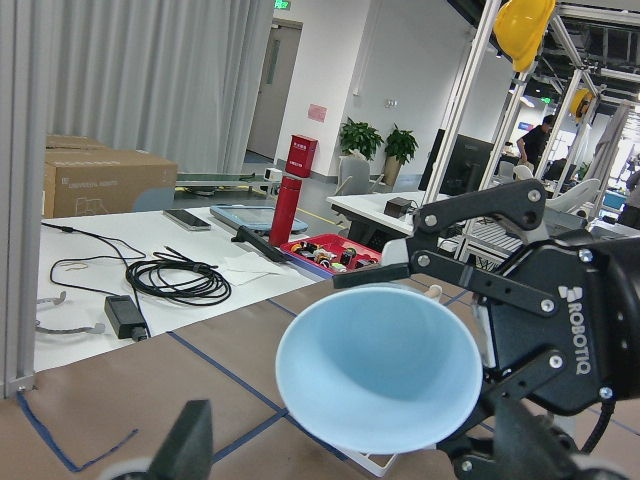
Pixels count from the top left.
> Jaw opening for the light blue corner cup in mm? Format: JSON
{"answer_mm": 89}
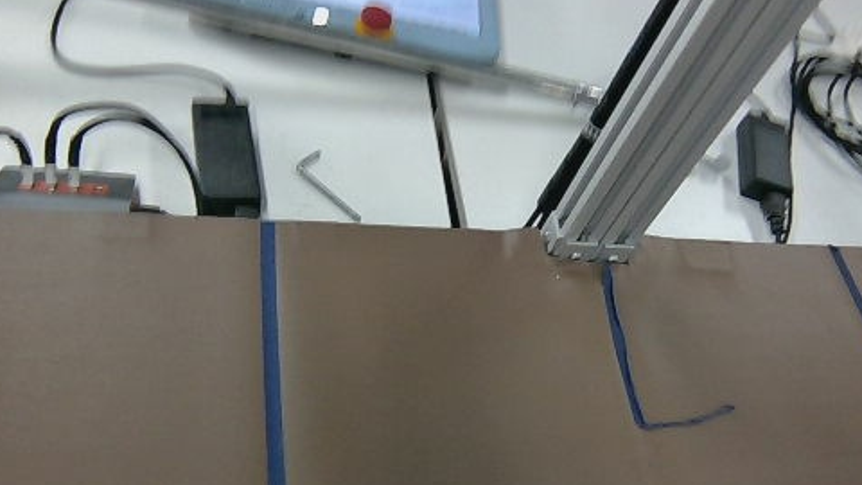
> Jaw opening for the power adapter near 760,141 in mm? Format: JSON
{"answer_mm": 50}
